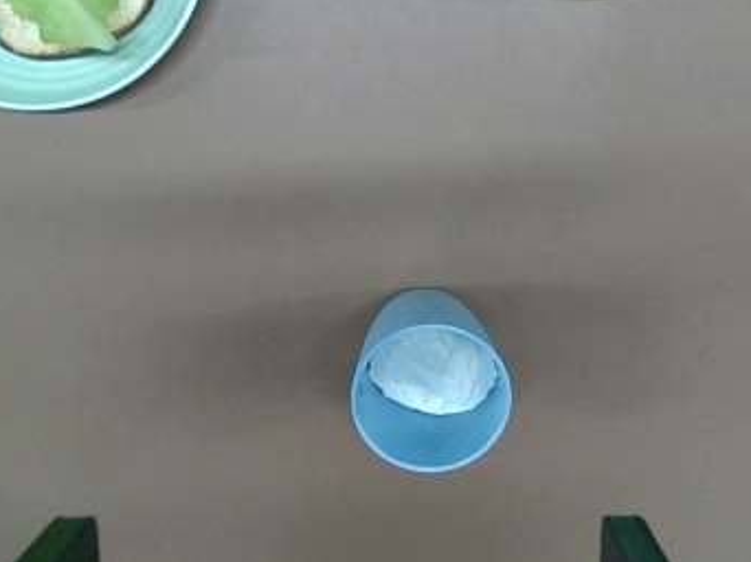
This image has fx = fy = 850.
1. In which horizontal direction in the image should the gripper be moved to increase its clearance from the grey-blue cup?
left
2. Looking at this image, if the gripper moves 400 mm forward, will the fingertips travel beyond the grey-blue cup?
Yep.
